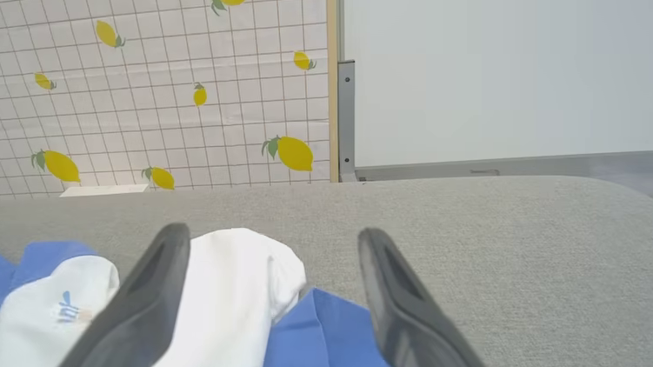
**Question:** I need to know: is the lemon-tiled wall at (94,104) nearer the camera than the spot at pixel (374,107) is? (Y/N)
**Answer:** Y

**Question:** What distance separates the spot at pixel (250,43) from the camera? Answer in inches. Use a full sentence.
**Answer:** The range from the camera to the spot at pixel (250,43) is 35.5in.

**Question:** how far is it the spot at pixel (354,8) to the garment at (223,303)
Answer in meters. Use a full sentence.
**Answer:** In the real scene, the spot at pixel (354,8) and the garment at (223,303) are separated by 0.953m, point to point.

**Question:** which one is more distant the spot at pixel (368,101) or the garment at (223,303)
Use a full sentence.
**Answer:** Between the spot at pixel (368,101) and the garment at (223,303), the object deeper in the scene is the spot at pixel (368,101).

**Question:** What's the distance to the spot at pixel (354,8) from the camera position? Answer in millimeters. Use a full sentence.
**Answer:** The range from the camera to the spot at pixel (354,8) is 1052mm.

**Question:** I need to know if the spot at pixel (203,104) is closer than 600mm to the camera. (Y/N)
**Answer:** N

